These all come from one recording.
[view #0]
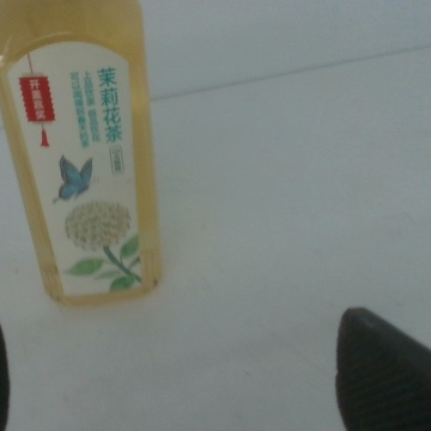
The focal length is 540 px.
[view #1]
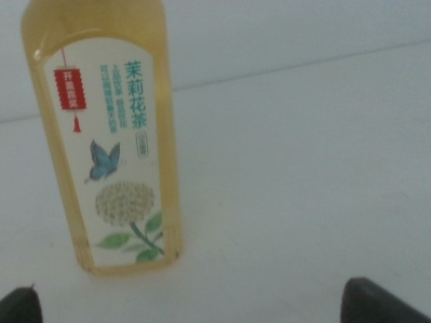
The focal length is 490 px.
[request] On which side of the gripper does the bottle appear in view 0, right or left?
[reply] left
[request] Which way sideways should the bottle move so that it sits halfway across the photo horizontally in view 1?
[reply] right
